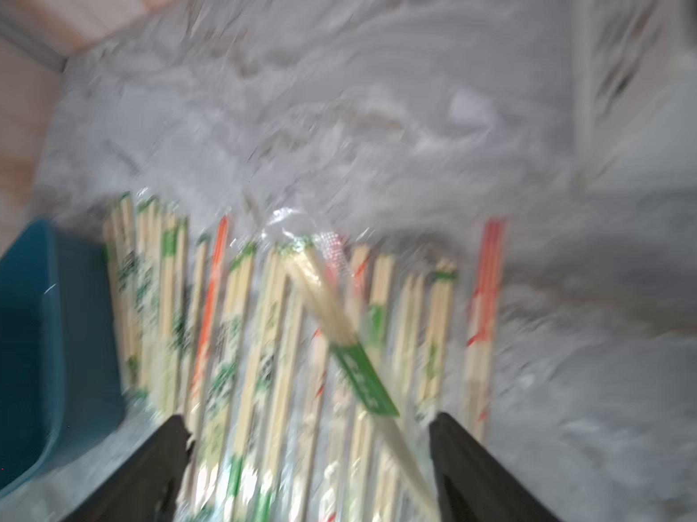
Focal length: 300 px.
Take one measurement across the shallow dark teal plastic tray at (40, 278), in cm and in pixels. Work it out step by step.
Real span ≈ 22.1 cm
Opposite edges: (48, 469), (58, 230)
Apparent span = √((58 - 48)² + (469 - 230)²) = 239 px
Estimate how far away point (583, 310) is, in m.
0.16
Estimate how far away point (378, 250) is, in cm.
21.8
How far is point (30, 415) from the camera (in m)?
0.35
